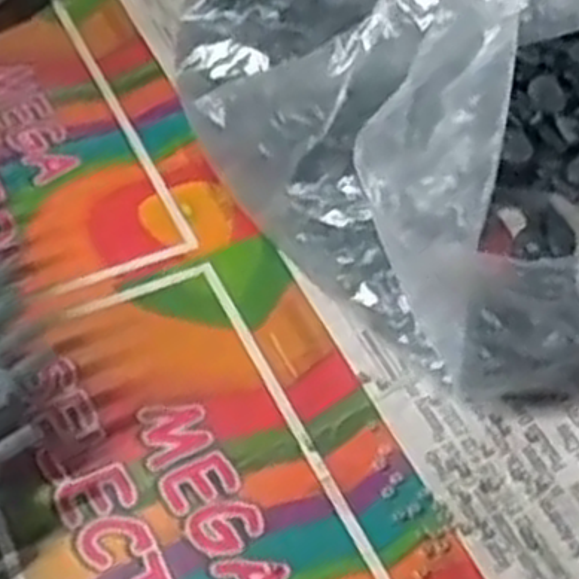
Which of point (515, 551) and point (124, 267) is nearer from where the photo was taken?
point (515, 551)

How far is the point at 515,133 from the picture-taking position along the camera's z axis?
46.9 cm

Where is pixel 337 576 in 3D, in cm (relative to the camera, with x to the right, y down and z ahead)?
(1.6, 9.5, 34.8)

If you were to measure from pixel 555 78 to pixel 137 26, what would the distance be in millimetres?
218

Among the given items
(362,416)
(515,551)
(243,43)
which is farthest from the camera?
(243,43)

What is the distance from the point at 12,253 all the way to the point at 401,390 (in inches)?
6.93

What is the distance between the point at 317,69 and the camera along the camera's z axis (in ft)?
1.444

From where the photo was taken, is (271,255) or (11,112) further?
(11,112)

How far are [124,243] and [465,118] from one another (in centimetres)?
15.5

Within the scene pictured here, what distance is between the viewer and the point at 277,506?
0.369 m

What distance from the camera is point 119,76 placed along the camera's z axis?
54.0cm

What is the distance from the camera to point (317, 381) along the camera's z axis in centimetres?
40.4

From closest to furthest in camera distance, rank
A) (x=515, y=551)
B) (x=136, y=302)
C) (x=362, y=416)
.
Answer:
(x=515, y=551), (x=362, y=416), (x=136, y=302)

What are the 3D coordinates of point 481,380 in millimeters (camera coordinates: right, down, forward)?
(70, 33, 384)

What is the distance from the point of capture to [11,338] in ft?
1.409

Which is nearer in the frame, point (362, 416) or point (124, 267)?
point (362, 416)

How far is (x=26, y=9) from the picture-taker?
58.1 cm

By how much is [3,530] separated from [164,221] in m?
0.154

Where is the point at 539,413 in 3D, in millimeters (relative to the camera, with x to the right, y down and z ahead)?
(93, 46, 387)

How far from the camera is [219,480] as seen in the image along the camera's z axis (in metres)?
0.379

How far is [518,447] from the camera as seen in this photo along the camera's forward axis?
0.377 m

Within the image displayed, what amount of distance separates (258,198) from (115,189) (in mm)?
72

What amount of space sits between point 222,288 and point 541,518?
16.2cm
